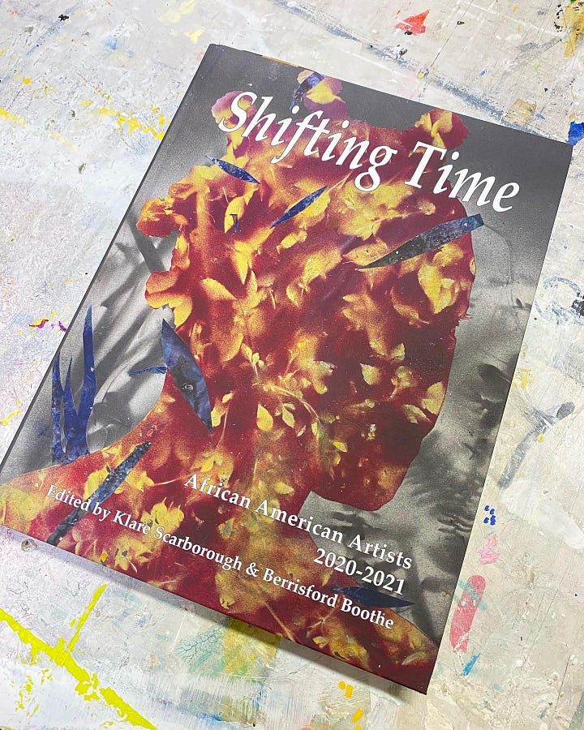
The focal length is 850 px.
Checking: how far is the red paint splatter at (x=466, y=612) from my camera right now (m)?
0.431
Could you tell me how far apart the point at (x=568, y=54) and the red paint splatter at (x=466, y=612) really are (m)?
0.321
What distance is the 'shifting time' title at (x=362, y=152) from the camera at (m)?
0.478
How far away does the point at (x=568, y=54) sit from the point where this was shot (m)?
0.493
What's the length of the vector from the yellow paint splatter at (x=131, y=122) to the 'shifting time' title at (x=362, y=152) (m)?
0.140
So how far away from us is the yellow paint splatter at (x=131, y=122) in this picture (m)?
0.503
